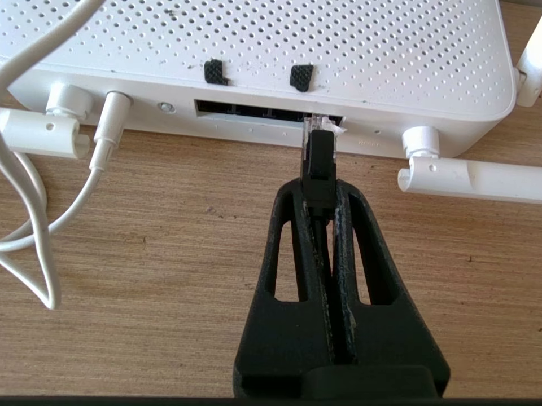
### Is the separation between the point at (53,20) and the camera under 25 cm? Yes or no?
Yes.

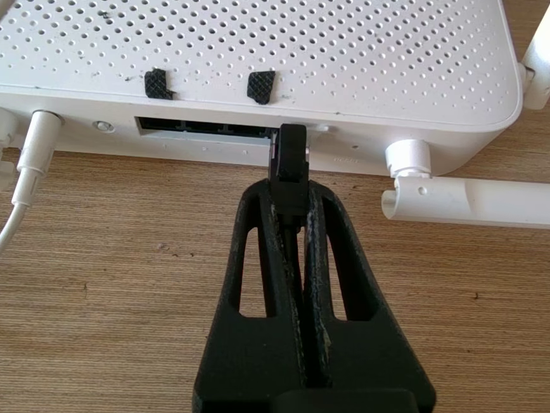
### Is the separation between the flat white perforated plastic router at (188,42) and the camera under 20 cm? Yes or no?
Yes.

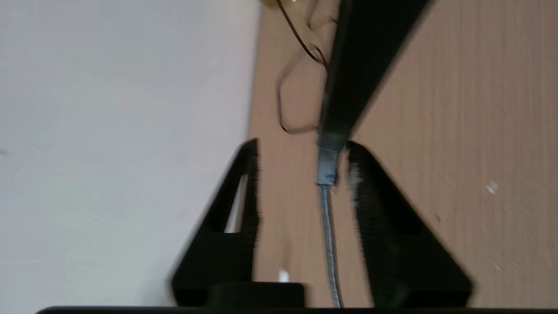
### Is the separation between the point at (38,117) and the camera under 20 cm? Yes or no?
No.

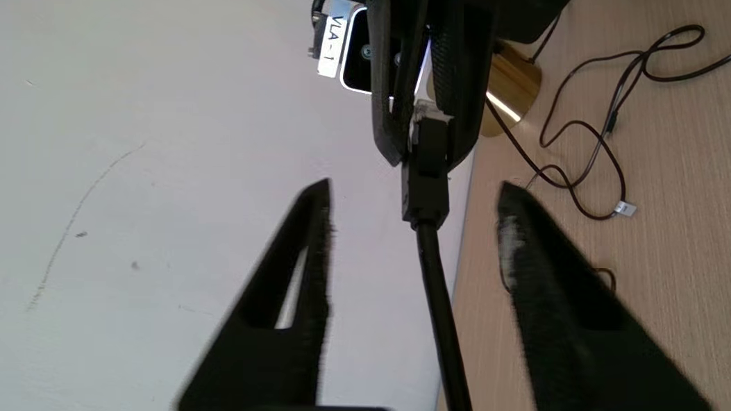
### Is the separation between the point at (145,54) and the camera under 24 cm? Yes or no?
No.

